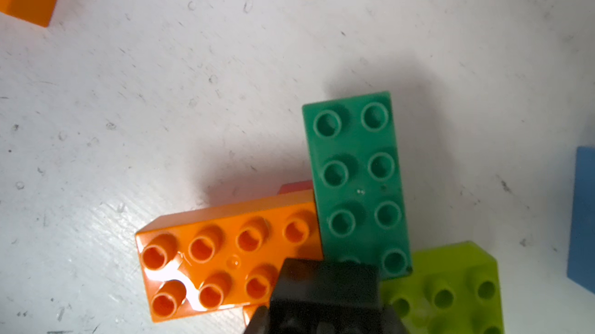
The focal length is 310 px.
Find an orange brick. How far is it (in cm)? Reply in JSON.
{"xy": [212, 254], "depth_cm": 10.6}
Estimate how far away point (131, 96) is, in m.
0.139
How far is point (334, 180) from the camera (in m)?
0.109
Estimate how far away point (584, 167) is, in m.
0.149
